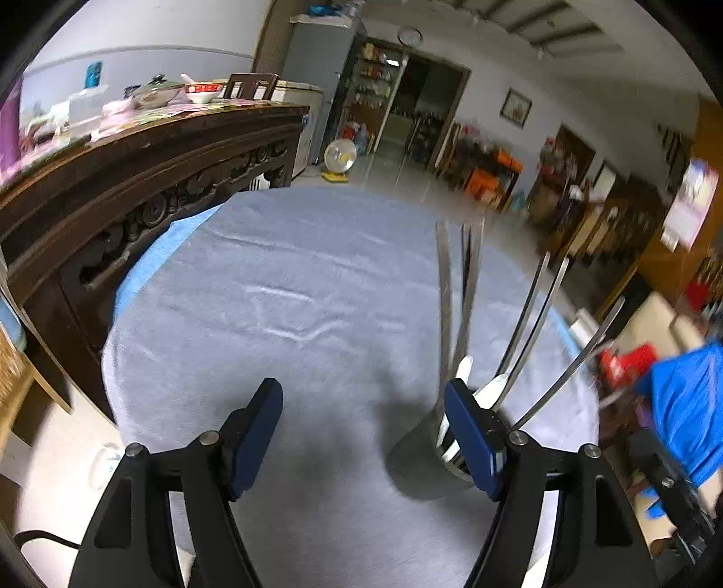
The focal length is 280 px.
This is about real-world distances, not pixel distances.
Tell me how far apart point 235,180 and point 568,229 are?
3.379m

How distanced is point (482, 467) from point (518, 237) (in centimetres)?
374.6

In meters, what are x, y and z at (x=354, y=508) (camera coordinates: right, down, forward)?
(-0.004, 0.175, 0.199)

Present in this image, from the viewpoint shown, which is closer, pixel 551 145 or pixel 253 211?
pixel 253 211

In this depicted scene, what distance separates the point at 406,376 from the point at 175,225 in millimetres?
448

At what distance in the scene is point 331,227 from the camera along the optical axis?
0.530 metres

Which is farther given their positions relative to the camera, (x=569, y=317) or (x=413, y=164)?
(x=413, y=164)

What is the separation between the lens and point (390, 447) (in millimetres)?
253

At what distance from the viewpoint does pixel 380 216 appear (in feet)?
2.070

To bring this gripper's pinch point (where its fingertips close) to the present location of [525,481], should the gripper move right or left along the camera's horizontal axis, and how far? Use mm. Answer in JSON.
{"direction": "right", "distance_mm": 43}

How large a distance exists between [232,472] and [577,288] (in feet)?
10.272

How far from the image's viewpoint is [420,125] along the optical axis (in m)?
4.118

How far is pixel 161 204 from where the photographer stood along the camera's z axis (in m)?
0.355

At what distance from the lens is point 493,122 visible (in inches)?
131.63

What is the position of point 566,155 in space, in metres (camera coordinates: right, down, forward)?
(3.663, -2.732, 3.304)

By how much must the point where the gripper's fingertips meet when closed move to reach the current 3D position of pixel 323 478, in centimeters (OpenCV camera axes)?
(-3.2, 11.6, 8.3)

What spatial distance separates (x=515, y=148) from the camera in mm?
3519

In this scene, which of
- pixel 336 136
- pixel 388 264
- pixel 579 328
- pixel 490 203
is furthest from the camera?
pixel 490 203

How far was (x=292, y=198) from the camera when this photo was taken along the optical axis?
1.903 feet

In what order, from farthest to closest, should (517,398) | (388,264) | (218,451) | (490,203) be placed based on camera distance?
(490,203) > (388,264) > (517,398) > (218,451)

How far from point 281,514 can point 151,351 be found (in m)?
0.216

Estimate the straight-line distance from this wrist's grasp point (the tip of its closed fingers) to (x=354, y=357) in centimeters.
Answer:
19.4

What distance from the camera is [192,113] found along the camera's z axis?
1.088 feet

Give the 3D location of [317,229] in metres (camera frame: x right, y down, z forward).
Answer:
(-0.080, -0.152, 0.509)

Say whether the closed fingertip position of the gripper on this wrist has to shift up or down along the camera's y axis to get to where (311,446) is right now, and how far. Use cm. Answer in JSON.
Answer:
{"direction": "down", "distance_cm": 9.2}

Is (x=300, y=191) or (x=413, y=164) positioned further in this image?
(x=413, y=164)

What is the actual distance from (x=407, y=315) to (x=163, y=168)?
0.451 m
